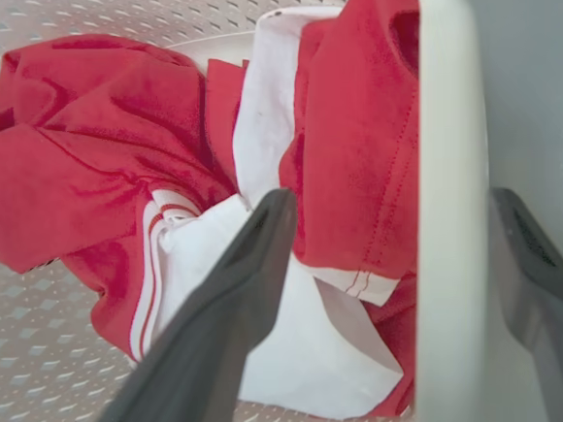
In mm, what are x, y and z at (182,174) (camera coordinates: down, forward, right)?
(-16, 213, -41)

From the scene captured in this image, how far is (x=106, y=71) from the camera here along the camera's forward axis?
0.225 m

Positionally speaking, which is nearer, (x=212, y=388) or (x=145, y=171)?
(x=212, y=388)

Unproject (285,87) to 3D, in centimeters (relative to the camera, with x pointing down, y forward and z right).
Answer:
(-5.0, 19.4, 0.2)

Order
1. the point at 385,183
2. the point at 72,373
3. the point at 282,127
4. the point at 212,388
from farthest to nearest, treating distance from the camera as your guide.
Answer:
the point at 72,373 → the point at 282,127 → the point at 385,183 → the point at 212,388

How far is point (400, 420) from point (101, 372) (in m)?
0.156

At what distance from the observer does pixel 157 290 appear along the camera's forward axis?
8.29 inches

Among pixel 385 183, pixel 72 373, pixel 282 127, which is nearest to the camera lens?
pixel 385 183

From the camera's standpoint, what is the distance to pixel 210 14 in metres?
0.230

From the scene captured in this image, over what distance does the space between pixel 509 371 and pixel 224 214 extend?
5.57 inches

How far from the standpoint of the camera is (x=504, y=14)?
19.6cm

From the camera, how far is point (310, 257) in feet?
0.562

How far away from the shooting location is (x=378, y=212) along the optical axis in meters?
0.160

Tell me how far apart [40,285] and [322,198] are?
0.612ft

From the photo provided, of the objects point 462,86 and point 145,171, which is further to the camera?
point 145,171

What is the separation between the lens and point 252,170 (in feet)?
0.649

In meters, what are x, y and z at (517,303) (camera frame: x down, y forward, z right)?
(0.017, 0.081, 0.042)

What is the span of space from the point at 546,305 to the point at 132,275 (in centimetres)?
18.9

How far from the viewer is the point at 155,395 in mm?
69

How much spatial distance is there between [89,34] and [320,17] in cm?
12.7

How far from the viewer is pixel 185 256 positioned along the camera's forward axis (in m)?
0.201

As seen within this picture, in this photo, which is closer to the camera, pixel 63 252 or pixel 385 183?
pixel 385 183

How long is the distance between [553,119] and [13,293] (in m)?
0.281
